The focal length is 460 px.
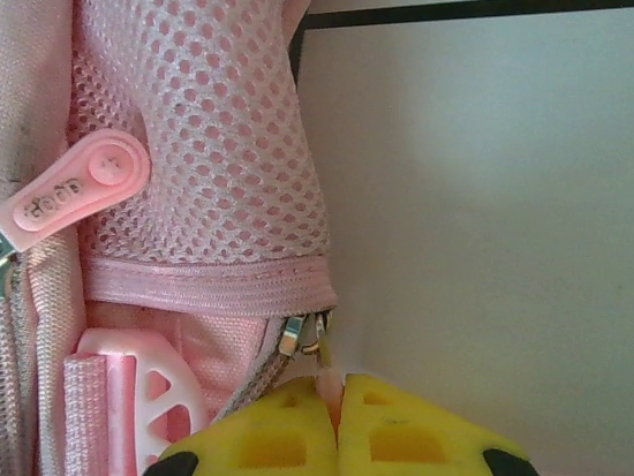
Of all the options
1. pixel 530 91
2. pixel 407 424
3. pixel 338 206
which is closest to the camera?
pixel 407 424

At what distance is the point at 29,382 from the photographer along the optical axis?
9.1cm

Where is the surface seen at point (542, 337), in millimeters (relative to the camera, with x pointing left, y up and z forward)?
(-45, -20, 90)

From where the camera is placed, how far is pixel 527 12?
0.09 metres

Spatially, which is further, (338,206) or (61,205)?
(338,206)

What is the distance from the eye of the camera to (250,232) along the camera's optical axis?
3.30 inches

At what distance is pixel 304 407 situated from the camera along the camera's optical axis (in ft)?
0.25

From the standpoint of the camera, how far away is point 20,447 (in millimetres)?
92

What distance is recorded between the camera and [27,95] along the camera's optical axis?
0.09m

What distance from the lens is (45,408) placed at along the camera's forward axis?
90 mm

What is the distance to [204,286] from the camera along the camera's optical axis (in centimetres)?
8.6

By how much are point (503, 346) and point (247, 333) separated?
0.05 meters

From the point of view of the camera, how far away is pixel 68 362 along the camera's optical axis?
88mm

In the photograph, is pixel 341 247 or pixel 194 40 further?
pixel 341 247

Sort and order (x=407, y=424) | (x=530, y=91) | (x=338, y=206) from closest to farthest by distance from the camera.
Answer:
(x=407, y=424) < (x=530, y=91) < (x=338, y=206)

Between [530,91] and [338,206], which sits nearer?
[530,91]

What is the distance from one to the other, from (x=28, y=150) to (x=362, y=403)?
0.08 meters

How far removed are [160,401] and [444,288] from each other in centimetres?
6.3

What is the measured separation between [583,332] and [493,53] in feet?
0.20

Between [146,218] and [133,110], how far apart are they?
21 millimetres

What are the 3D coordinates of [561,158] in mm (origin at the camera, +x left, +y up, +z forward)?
(-49, 16, 89)

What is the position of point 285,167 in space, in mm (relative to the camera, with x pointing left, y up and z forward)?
(6, 13, 83)

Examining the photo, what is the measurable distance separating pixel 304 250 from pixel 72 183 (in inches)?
1.75
